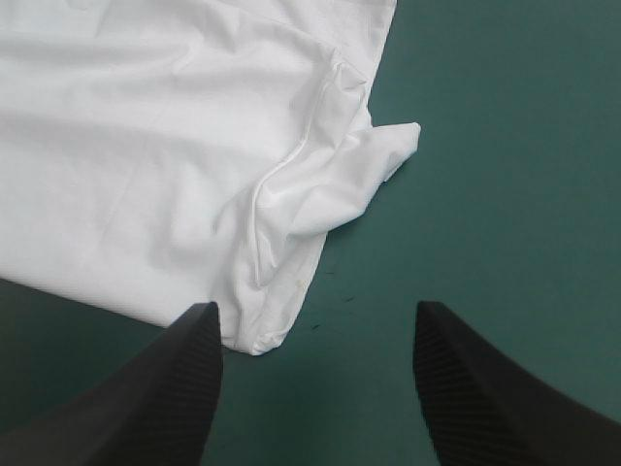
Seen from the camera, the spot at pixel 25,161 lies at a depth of 37.8 cm.
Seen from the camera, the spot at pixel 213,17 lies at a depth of 41.2 cm.
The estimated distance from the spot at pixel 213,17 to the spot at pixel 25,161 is 19.2 cm.
